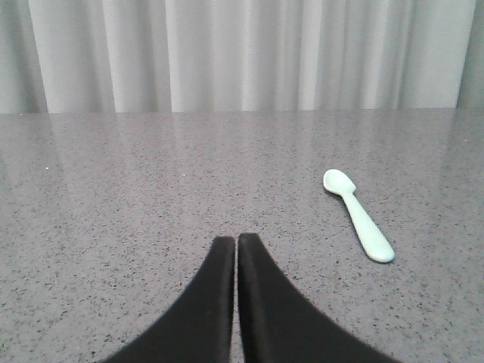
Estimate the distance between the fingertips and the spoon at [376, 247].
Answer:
22.6 cm
